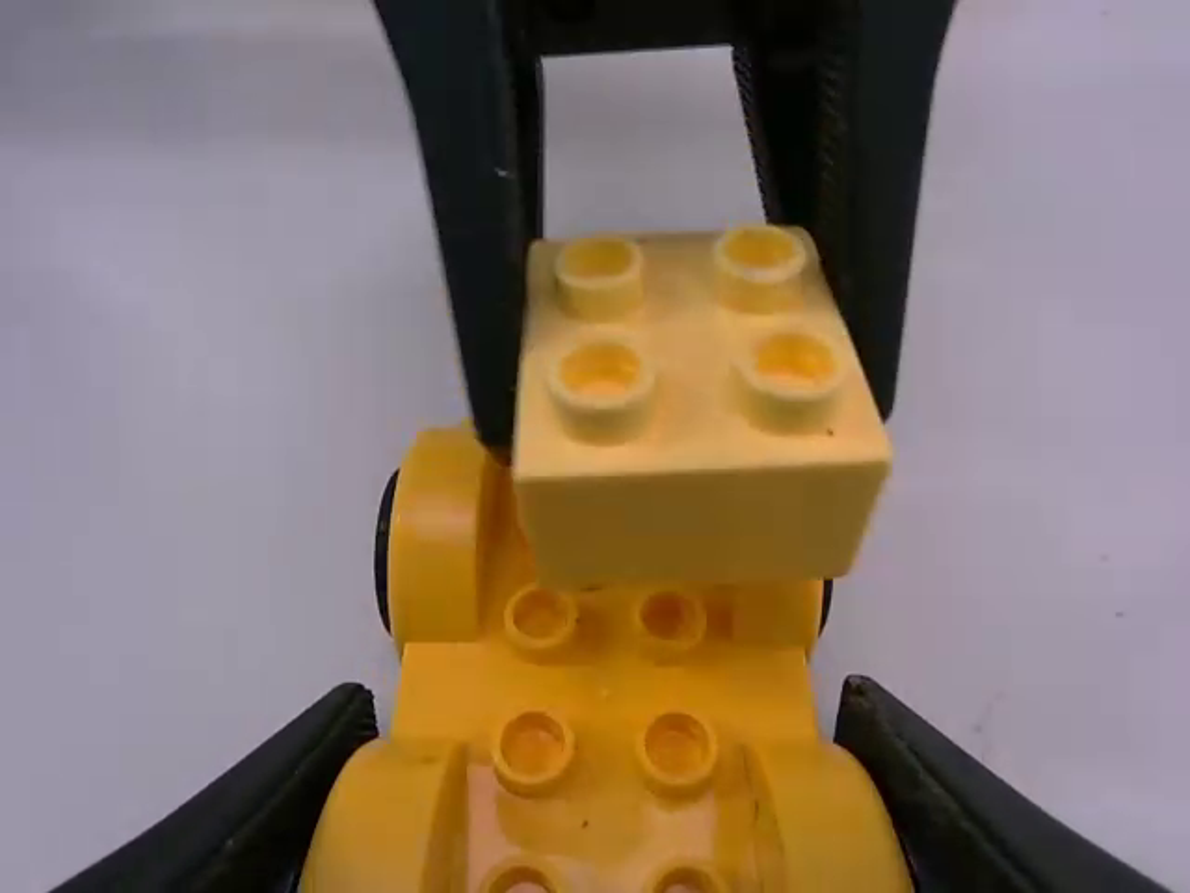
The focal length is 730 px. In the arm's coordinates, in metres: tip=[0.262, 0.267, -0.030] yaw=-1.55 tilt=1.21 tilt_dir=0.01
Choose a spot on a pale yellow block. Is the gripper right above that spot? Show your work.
Pale yellow block: pixel (696, 399)
Spot straight below the gripper: (602, 722)
Gap right in the image ≈ 0.007 m
Gap up in the image ≈ 0.009 m
Image right, in the arm's axes = (cos(yaw), sin(yaw)) = (cos(-1.55), sin(-1.55)) = (0.021, -1.000)
Image up, in the arm's axes = (-sin(yaw), cos(yaw)) = (1.000, 0.021)
Move = gap right × image right + gap up × image up = 0.007 × (0.021, -1.000) + 0.009 × (1.000, 0.021) = (0.009, -0.007) m
New position = tip + move = (0.262, 0.267) + (0.009, -0.007) = (0.271, 0.260) m
Length of the move = √(0.009² + (-0.007)²) = 0.011 m
Lined up (within 0.02 m)? 0.011 < 0.02, so yes
